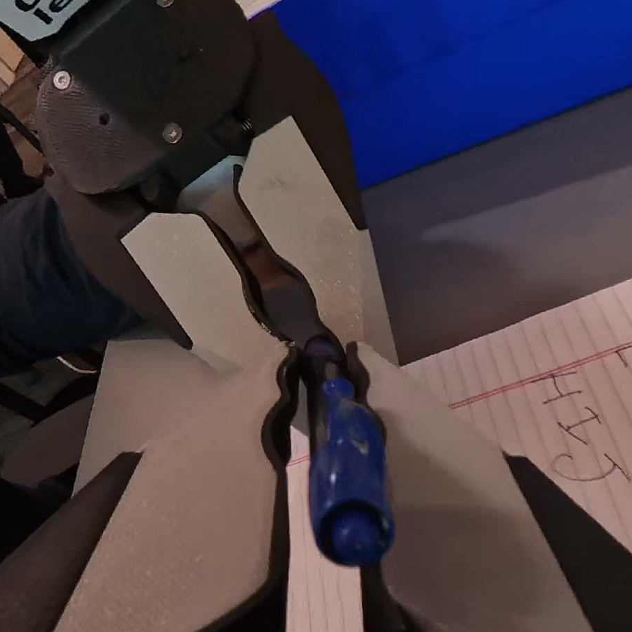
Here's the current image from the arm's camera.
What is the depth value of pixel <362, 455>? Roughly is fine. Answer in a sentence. The camera's distance to pixel <362, 455> comes out to 7 cm.
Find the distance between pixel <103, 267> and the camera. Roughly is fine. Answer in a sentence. From where the picture was taken, pixel <103, 267> is about 18 cm away.
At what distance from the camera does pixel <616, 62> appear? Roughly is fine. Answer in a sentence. Pixel <616, 62> has a depth from the camera of 25 cm.
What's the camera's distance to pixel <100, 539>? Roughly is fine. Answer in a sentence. The depth of pixel <100, 539> is 7 cm.
